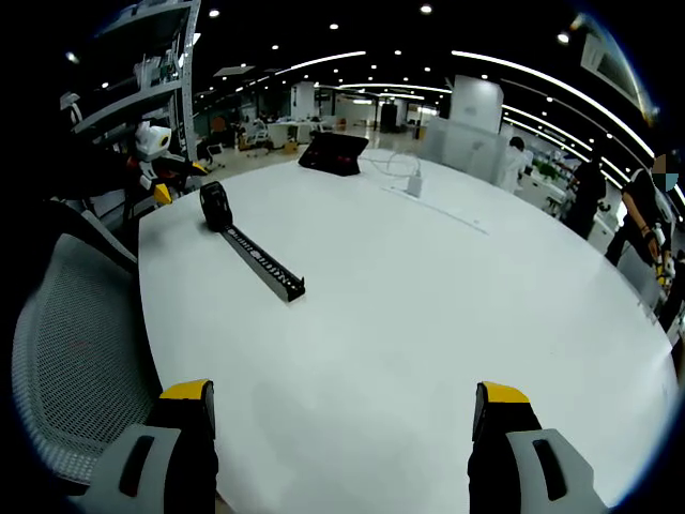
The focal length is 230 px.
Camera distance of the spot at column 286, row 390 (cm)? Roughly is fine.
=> 17cm
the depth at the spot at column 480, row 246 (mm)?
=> 370mm
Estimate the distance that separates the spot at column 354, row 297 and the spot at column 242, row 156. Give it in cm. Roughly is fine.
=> 446cm
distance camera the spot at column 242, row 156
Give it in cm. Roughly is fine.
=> 360cm
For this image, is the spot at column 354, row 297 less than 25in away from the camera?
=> Yes
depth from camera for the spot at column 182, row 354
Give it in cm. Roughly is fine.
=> 19cm
